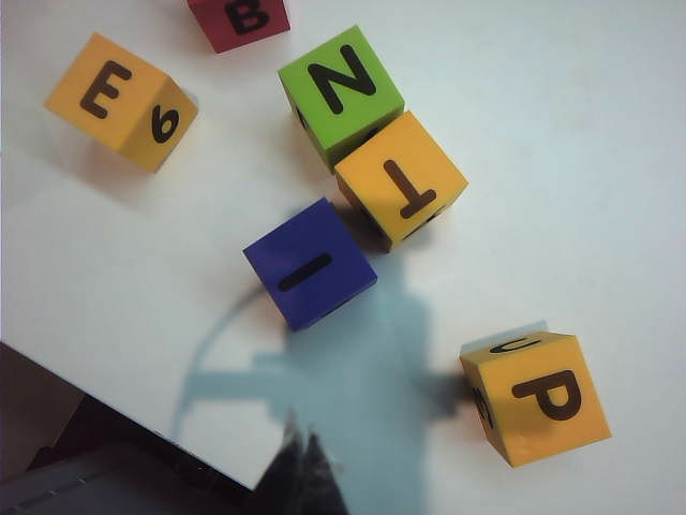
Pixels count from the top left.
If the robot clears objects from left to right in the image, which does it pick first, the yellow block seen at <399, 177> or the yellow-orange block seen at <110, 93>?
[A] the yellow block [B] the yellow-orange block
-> [B] the yellow-orange block
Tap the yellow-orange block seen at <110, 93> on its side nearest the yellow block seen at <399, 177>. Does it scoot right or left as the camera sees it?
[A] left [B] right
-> [A] left
